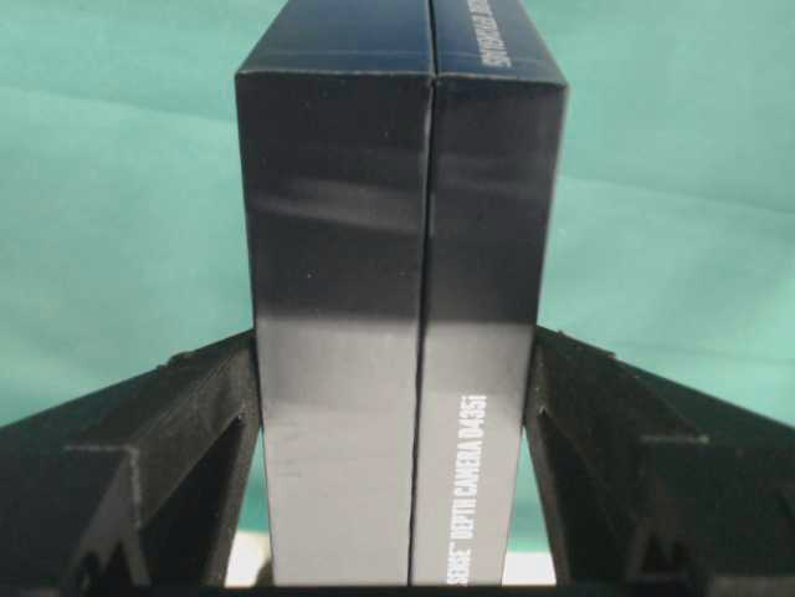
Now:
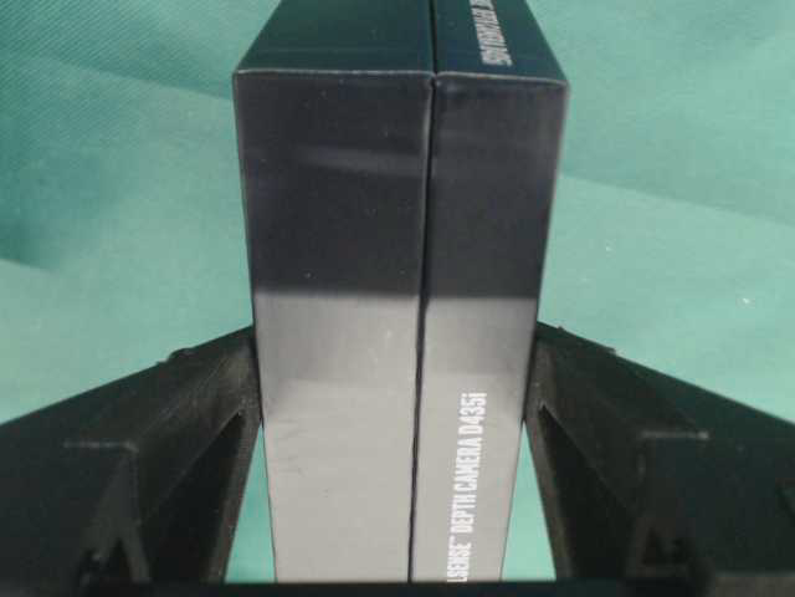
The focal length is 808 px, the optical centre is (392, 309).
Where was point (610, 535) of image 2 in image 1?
on the gripper
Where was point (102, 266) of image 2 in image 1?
[133, 243]
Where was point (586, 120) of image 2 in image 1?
hidden
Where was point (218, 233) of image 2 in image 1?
[214, 213]
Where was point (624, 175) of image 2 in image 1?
hidden
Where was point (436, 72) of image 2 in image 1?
moved
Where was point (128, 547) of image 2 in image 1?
on the gripper
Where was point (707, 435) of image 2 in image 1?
on the gripper
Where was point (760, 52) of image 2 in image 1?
hidden
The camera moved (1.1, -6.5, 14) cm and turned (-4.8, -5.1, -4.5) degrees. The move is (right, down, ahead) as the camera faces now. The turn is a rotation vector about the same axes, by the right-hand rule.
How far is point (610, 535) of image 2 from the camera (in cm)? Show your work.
Same point in image 1: it moves with the camera, so can't triangulate
Depth ≈ 11.5 cm
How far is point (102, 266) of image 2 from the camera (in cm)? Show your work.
Same point in image 1: (133, 243)
Lens distortion: small
Without the rotation = (133, 243) rotated by (4.8, 5.1, 4.5) degrees = (216, 159)
Parallax in x = 216 − 102 = 114 px
Pixels from centre = 216 − 392 = -176 px
Depth = (focal length × move right − pixels from centre × move ahead) / parallax = (808 × 1.1 − (-176) × 14) / 114 = (888.8 − (-2464)) / 114 = 3352.8 / 114 = 29.4 cm
